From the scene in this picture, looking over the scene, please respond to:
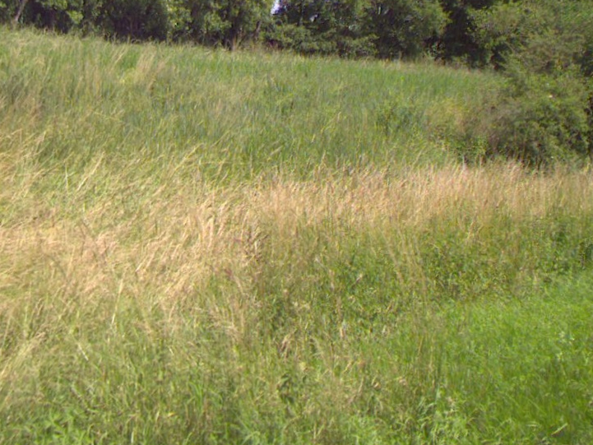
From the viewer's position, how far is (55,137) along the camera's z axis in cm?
967

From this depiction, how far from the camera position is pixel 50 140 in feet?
31.7

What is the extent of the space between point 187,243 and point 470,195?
14.2ft

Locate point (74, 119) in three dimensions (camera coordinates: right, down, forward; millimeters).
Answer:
(-2844, -1259, 10273)

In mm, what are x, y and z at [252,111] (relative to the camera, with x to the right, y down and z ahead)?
(-713, -1736, 13526)

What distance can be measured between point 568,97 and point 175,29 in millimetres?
21569

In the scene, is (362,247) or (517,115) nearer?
(362,247)

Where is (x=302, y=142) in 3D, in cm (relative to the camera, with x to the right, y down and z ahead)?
(7, -112, 1224)

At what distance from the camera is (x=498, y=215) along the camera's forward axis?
32.5 feet

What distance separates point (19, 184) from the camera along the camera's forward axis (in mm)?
8156

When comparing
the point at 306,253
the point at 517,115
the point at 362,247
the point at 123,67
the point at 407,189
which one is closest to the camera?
the point at 306,253

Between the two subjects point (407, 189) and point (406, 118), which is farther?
point (406, 118)

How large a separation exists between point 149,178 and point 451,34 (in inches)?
1842

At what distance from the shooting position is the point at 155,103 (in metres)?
11.7

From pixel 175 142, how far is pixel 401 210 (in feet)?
12.3

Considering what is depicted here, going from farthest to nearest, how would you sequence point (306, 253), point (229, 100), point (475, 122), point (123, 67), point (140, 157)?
point (475, 122) > point (229, 100) > point (123, 67) > point (140, 157) > point (306, 253)

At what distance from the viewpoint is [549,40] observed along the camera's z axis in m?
22.1

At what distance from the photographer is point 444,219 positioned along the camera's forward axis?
29.5 feet

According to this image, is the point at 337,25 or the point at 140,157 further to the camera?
the point at 337,25

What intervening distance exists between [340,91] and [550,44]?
7794 millimetres

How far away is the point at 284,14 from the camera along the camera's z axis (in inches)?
1723

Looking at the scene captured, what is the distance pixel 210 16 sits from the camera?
121ft

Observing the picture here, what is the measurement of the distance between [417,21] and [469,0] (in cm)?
616
